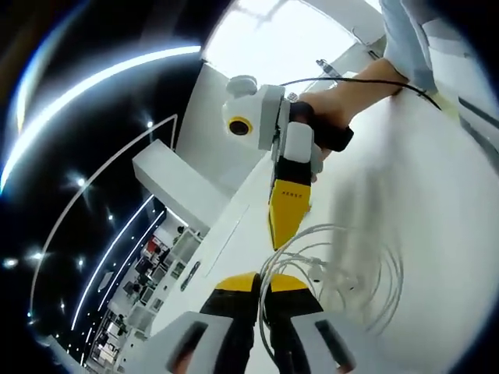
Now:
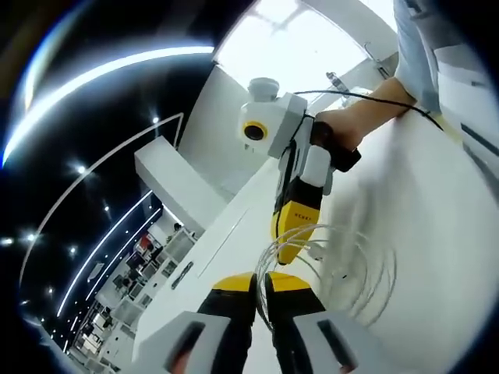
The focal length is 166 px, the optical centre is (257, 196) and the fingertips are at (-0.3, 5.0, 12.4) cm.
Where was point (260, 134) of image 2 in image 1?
[245, 128]
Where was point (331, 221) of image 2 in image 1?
[335, 219]
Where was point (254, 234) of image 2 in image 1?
[256, 228]
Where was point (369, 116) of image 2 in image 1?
[357, 95]
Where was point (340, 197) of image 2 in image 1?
[342, 191]
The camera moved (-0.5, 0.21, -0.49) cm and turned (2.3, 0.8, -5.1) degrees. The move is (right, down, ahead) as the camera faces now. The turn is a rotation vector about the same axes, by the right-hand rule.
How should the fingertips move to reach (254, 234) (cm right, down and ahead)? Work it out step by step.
Same point in image 1: (256, 228)
Lens distortion: small
With the camera's turn undone = (256, 228) rotated by (-2.3, -0.8, 5.1) degrees = (251, 235)
Disparity in x = 251 - 254 = -3 px, too small to triangulate
Depth ≈ 37.9 cm
Right of the camera = (x - centre x) · depth / focal length = (254 - 257) · 37.9 / 166 = -0.7 cm
Down from the camera = (y - centre y) · depth / focal length = (234 - 196) · 37.9 / 166 = 8.7 cm
Offset = (right, down, depth) - fingertips = (-0.7, 8.7, 37.9) - (-0.3, 5.0, 12.4) = (-0.4, 3.7, 25.5) cm
Between the fingers? no
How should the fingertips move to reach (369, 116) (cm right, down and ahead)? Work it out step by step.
Same point in image 1: (357, 95)
Lens distortion: too large to triangulate
Depth ≈ 15.5 cm
Right of the camera ≈ 14.2 cm
Down from the camera ≈ -10.2 cm
Offset = (right, down, depth) - fingertips = (14.2, -10.2, 15.5) - (-0.3, 5.0, 12.4) = (14.5, -15.2, 3.1) cm
Between the fingers? no
